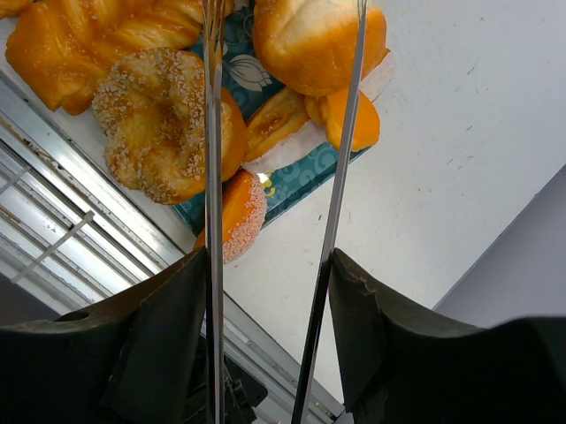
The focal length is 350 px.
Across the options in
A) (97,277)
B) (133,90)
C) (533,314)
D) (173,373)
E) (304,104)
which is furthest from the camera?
(533,314)

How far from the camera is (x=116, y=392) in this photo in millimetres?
66

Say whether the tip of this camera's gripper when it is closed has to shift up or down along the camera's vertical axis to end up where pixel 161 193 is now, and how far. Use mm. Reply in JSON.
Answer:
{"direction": "up", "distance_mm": 35}

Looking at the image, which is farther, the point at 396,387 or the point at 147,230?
the point at 147,230

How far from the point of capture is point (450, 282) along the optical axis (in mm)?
583

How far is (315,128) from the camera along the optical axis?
1.126 ft

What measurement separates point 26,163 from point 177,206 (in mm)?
145

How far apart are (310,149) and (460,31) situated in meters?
0.314

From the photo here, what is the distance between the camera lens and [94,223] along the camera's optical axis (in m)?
0.361

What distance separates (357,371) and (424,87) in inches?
18.80

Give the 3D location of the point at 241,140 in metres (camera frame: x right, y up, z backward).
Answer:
(-0.039, 0.073, -0.330)

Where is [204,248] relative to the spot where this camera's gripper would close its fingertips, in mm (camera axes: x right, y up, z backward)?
(-26, 4, 7)

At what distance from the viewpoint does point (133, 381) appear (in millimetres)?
73

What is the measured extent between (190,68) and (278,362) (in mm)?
401

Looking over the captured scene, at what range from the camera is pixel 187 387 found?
0.374ft

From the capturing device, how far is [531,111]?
22.38 inches

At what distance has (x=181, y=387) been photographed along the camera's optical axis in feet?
0.349

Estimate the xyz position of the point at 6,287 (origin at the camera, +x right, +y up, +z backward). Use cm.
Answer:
(-27.5, -7.0, -34.1)

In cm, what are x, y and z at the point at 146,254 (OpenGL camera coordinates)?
(-15.4, -4.3, -38.8)

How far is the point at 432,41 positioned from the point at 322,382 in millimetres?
519

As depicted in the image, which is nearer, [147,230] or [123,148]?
[123,148]

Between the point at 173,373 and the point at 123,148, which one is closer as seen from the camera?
the point at 173,373

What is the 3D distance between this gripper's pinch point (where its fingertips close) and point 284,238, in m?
0.296

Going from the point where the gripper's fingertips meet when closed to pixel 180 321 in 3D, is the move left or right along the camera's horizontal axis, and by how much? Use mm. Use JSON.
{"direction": "left", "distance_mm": 25}

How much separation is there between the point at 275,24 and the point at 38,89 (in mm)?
195

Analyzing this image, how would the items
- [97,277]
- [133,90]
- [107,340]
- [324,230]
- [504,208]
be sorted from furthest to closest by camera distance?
[504,208] > [324,230] > [97,277] > [133,90] > [107,340]

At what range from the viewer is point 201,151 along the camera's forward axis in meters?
0.268
